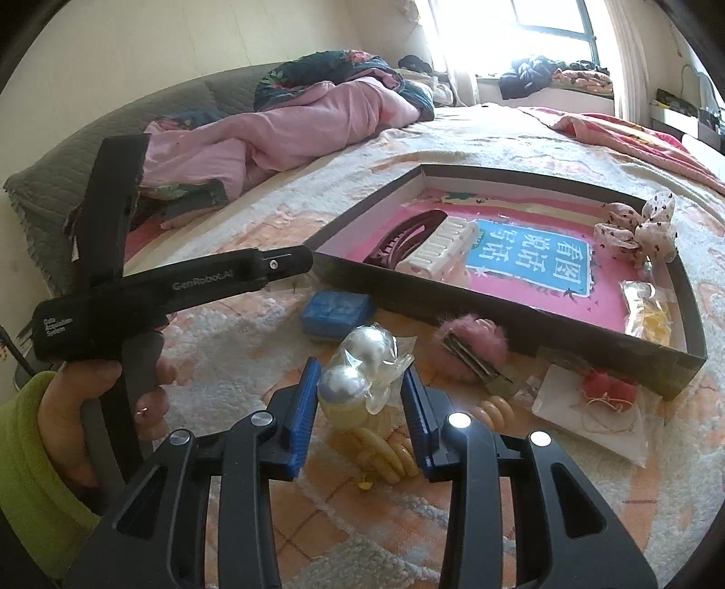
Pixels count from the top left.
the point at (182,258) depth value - 400 mm
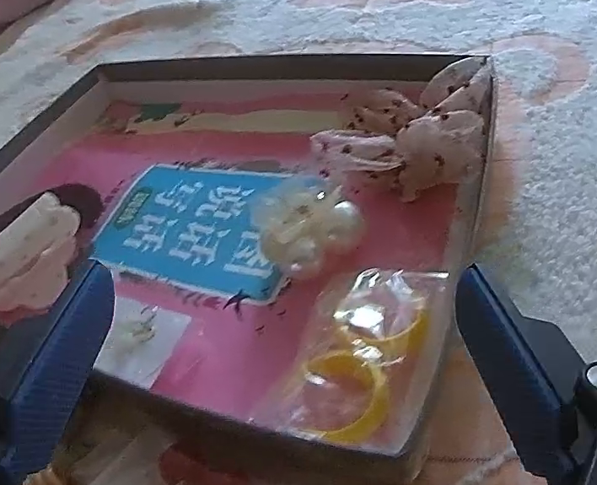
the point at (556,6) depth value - 370 mm
